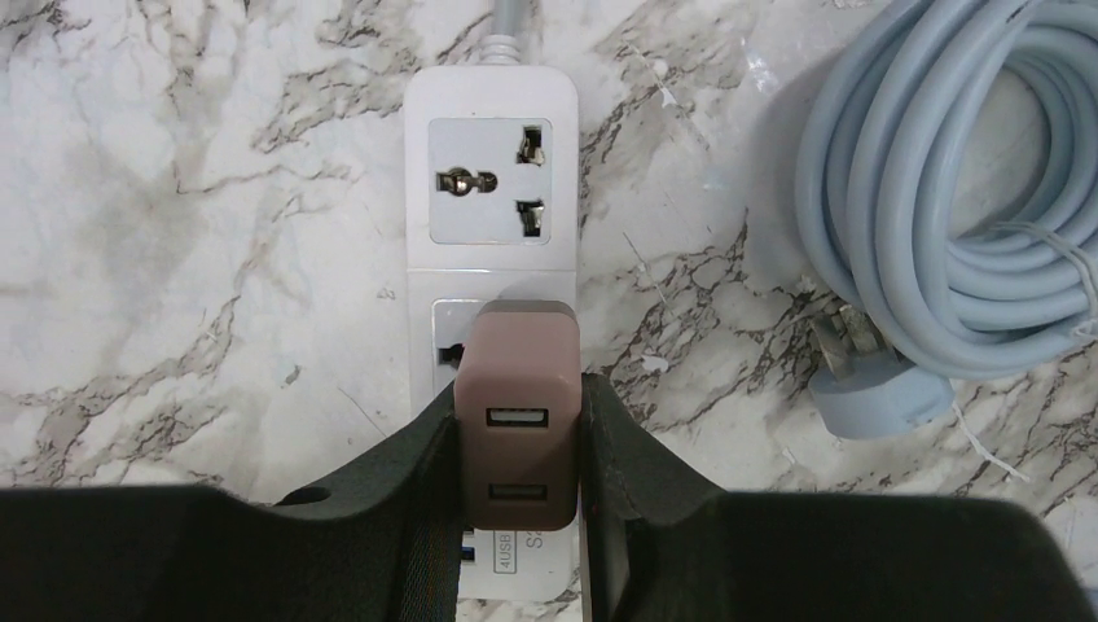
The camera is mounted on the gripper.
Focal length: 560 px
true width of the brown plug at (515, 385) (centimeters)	2.4
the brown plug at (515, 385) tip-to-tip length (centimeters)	5.3
